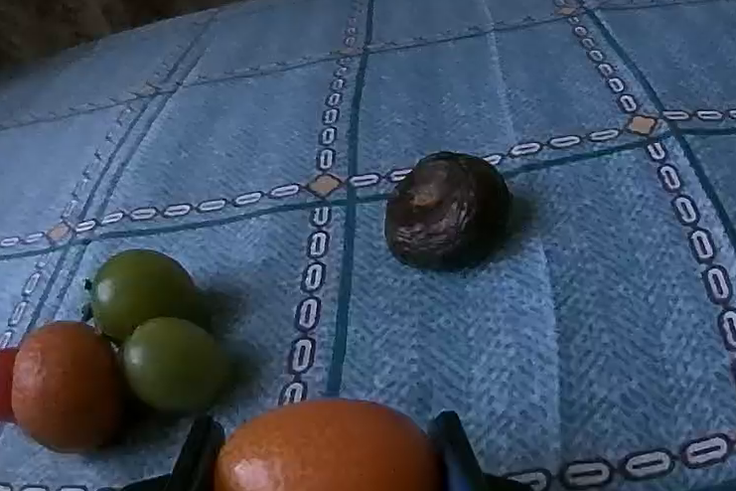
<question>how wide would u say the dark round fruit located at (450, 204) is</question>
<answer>Around 1.6 in, I'd say.</answer>
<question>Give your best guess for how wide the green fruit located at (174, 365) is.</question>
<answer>That'd be about 1.2 in.</answer>
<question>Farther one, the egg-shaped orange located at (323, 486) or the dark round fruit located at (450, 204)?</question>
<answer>The dark round fruit is more distant.</answer>
